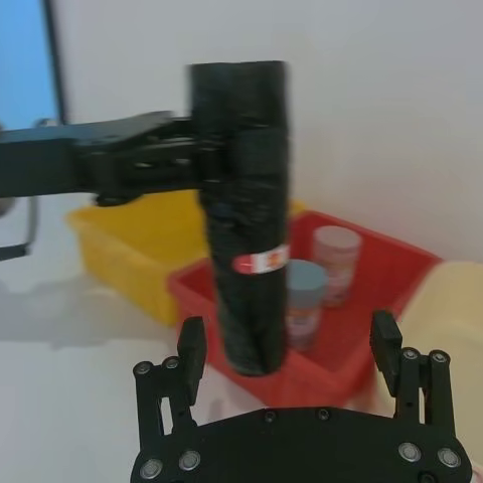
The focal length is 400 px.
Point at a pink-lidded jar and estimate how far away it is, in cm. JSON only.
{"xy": [336, 244], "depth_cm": 40.1}
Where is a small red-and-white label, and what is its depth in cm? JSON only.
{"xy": [265, 262], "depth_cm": 18.2}
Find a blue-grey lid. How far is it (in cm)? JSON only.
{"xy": [307, 277], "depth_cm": 34.0}
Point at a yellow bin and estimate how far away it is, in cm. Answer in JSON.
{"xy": [130, 262], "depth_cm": 36.9}
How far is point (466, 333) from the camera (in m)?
0.419
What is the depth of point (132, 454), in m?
0.278
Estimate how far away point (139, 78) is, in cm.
71.9
